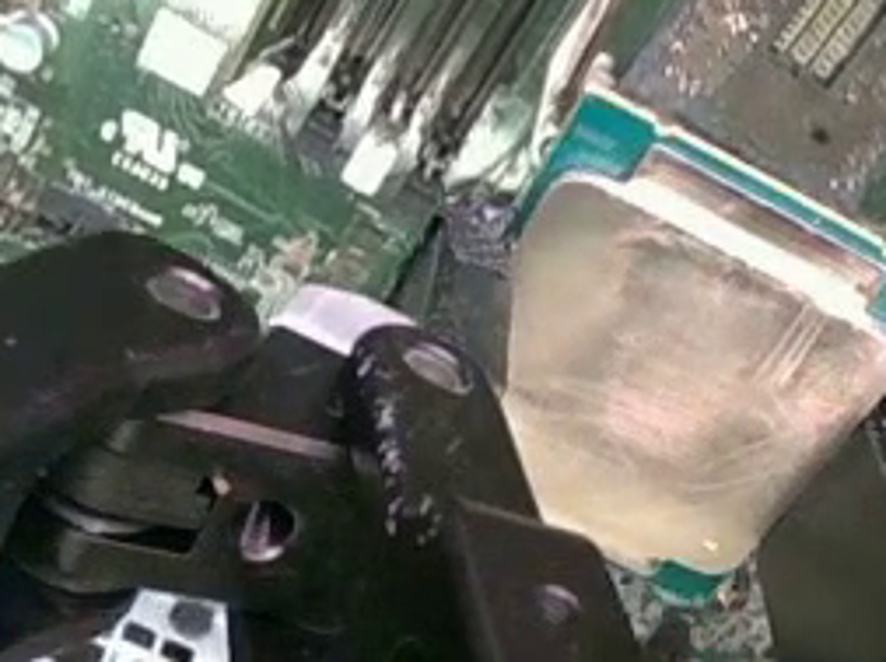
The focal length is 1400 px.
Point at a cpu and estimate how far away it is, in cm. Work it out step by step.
Location: (688, 376)
Opposite edges: (511, 266), (833, 445)
Span in the image = √((833 - 511)² + (445 - 266)²) = 368 px
Real span ≈ 4.0 cm
Distance from the camera = focal length × real span / span in the image = 1400 × 4.0 / 368 = 15.2 cm
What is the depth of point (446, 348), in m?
0.118
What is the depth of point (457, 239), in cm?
13.8
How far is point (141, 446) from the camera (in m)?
0.098
